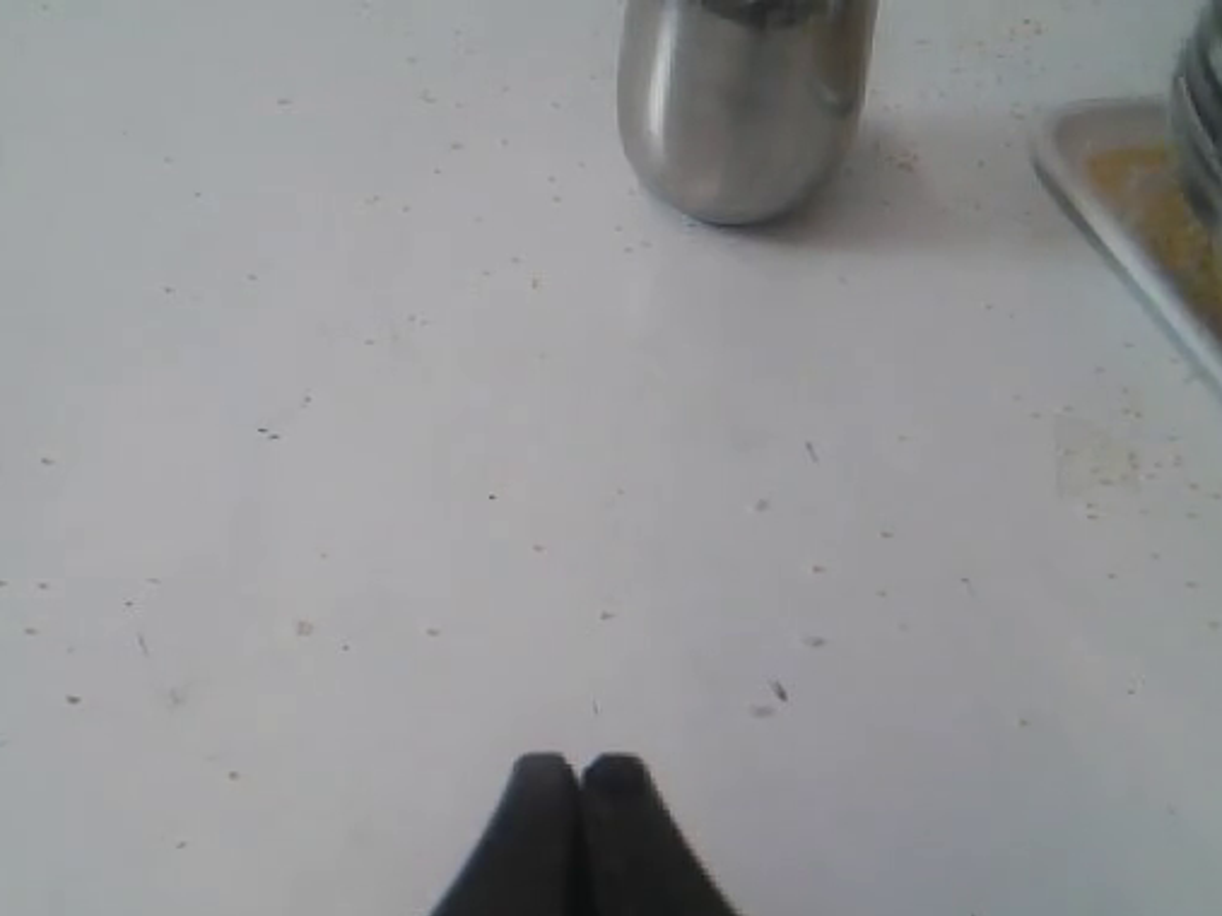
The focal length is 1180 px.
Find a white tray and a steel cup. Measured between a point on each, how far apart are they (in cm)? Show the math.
White tray: at (1146, 203), depth: about 38.3 cm
Steel cup: at (741, 100), depth: about 34.7 cm
Difference across the image: about 13.6 cm
Depth difference = 38.3 - 34.7 = 3.6 cm
Straight-line distance = sqrt(difference across the image^2 + depth difference^2) = sqrt(13.6^2 + 3.6^2) = 14.1 cm
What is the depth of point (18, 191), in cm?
38.6
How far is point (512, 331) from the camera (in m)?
0.348
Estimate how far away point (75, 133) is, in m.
0.409
